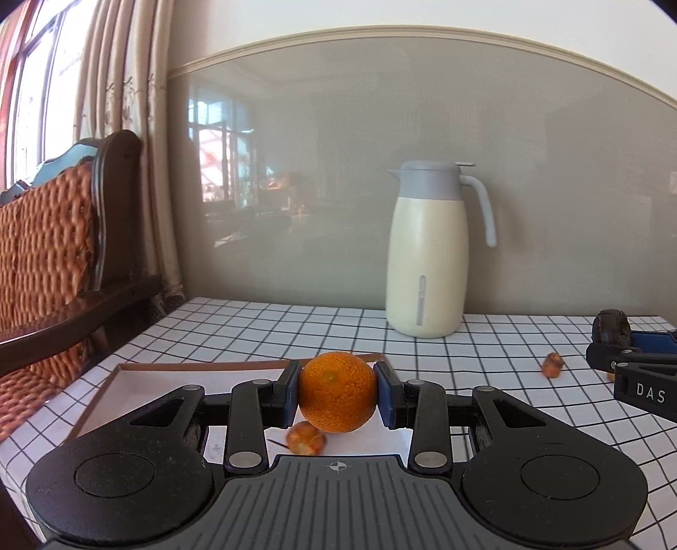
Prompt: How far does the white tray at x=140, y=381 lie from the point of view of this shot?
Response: Looks like 322 mm.

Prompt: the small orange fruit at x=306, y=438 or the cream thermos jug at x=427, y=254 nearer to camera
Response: The small orange fruit is closer to the camera.

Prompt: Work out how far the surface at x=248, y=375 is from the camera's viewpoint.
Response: It's roughly 341 mm from the lens.

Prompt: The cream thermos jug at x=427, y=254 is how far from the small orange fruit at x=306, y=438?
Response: Looks like 305 mm.

